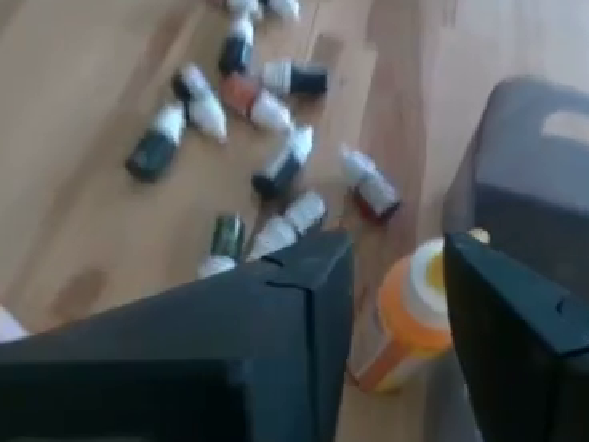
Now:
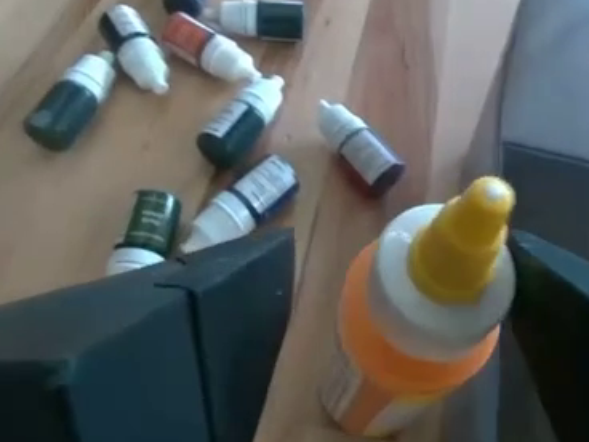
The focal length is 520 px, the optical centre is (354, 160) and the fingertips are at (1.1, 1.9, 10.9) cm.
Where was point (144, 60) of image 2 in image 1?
[211, 115]
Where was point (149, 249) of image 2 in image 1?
[229, 256]
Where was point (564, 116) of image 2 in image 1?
[521, 166]
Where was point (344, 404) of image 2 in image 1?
[367, 365]
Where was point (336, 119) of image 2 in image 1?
[354, 165]
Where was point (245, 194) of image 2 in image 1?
[292, 220]
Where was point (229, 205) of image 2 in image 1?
[279, 226]
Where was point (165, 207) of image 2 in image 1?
[235, 227]
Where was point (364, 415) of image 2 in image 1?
[380, 372]
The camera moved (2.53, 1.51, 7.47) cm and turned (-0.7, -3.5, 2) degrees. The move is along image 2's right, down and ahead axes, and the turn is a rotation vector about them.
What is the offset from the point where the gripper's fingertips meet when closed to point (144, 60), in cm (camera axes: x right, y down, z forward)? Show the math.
Match in image 1: (211, 115)
Lens distortion: small
Without the rotation = (211, 115) rotated by (0.7, 3.5, -2) degrees = (243, 114)
Parallax in x = 243 - 144 = 99 px
Pixels from centre = 243 - 354 = -111 px
Depth = (focal length * move right - pixels from centre * move ahead) / parallax = (520 * 2.53 - (-111) * 7.47) / 99 = (1315.6 - (-829.17)) / 99 = 2144.77 / 99 = 21.7 cm
Right of the camera = (x - centre x) * depth / focal length = (144 - 354) * 21.7 / 520 = -8.8 cm
Down from the camera = (y - centre y) * depth / focal length = (60 - 160) * 21.7 / 520 = -4.2 cm
From the fingertips = (right, down, depth) - fingertips = (-8.8, -4.2, 21.7) - (1.1, 1.9, 10.9) = (-9.9, -6.1, 10.8) cm
Between the fingers? no
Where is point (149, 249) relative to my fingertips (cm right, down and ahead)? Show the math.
Match in image 1: (229, 256)
Lens distortion: small
Without the rotation = (229, 256) rotated by (0.7, 3.5, -2) degrees = (266, 252)
Parallax in x = 266 - 149 = 117 px
Pixels from centre = 266 - 354 = -88 px
Depth = (focal length * move right - pixels from centre * move ahead) / parallax = (520 * 2.53 - (-88) * 7.47) / 117 = (1315.6 - (-657.36)) / 117 = 1972.96 / 117 = 16.9 cm
Right of the camera = (x - centre x) * depth / focal length = (149 - 354) * 16.9 / 520 = -6.7 cm
Down from the camera = (y - centre y) * depth / focal length = (249 - 160) * 16.9 / 520 = 2.9 cm
From the fingertips = (right, down, depth) - fingertips = (-6.7, 2.9, 16.9) - (1.1, 1.9, 10.9) = (-7.8, 1.0, 6.0) cm
Between the fingers? no
